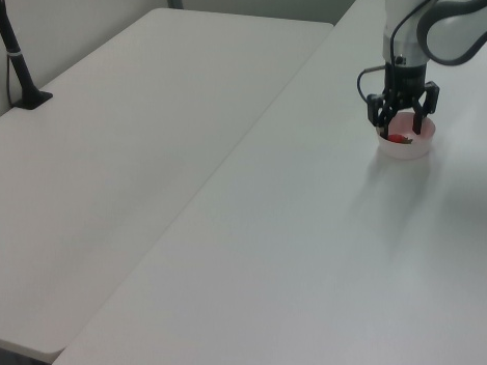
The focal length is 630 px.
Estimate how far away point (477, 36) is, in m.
0.940
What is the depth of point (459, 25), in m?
0.935
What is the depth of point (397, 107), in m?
1.174
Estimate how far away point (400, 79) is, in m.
1.124
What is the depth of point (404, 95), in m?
1.171
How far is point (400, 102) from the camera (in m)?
1.166
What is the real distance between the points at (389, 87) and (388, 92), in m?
0.012
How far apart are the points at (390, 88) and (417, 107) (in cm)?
7.8
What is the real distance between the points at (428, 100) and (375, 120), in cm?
11.7
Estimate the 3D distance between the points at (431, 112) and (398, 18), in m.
0.234
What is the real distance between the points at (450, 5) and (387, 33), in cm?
16.5
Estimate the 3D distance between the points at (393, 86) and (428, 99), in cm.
10.4
